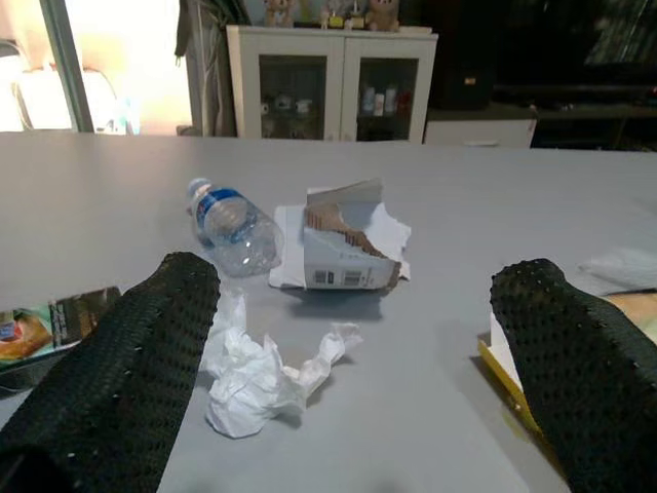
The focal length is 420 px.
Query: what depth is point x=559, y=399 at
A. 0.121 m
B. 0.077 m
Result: B
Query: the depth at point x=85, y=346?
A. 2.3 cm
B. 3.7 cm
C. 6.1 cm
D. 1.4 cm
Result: C
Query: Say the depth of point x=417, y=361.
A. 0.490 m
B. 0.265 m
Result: B
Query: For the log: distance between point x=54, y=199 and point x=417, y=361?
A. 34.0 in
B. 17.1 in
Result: B
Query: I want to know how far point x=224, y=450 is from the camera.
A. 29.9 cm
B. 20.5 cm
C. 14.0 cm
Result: B
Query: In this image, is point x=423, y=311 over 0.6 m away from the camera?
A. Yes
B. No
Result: B
